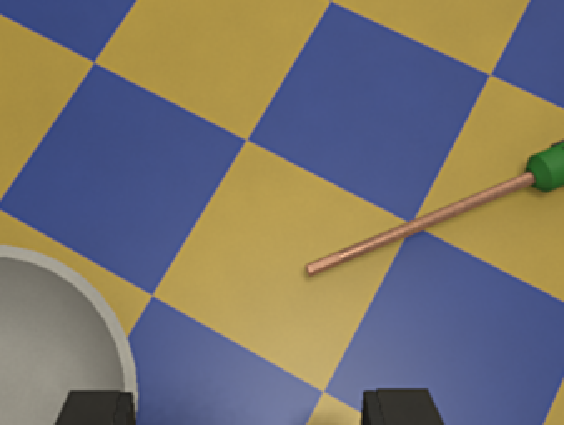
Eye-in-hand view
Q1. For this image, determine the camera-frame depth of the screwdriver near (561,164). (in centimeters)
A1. About 20.9 cm.

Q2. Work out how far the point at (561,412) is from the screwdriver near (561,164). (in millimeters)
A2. About 69 mm.

